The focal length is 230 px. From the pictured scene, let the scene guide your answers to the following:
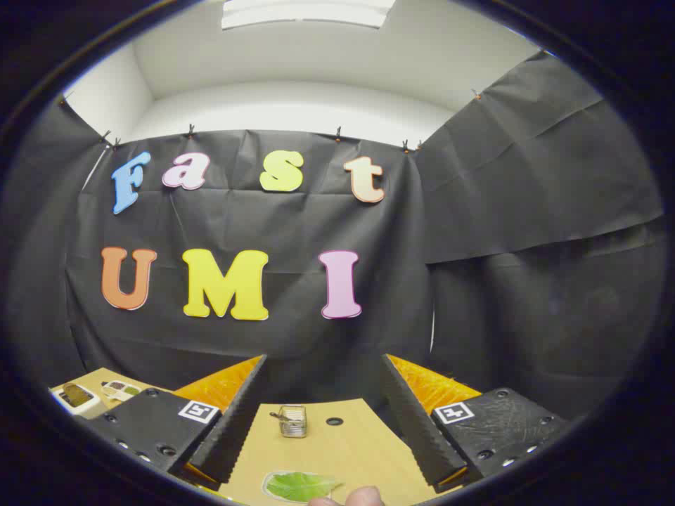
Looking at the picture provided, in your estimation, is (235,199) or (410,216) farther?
(410,216)

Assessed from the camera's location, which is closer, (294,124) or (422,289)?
(422,289)

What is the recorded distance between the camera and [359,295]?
2.973ft

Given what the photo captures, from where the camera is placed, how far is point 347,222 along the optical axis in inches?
38.34

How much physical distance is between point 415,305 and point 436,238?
35.0 centimetres

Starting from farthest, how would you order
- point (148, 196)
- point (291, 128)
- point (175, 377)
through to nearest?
point (291, 128) → point (148, 196) → point (175, 377)

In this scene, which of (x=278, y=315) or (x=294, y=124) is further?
(x=294, y=124)

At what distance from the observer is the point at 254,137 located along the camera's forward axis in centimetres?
94.9

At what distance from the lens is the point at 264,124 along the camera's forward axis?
3.243ft

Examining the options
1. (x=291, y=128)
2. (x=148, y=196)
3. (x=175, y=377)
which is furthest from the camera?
(x=291, y=128)

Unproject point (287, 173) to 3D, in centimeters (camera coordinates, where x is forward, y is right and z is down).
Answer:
(95.8, -22.6, -41.9)

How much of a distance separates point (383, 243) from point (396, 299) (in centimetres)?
27.9

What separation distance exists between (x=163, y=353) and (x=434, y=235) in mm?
1332

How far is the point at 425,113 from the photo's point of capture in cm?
132.9

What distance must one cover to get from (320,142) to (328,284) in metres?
0.814

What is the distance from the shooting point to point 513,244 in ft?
1.854

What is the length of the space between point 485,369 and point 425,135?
154.1 cm

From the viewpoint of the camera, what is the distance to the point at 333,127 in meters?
1.088

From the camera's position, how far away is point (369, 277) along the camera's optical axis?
3.040ft

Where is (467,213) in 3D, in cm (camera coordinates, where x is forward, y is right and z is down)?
(77.6, 51.5, -17.8)

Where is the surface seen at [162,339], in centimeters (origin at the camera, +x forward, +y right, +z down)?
(65.0, -72.0, 40.8)

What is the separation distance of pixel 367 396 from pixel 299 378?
1.066ft

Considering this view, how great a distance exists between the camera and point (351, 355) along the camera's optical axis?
85.3 centimetres
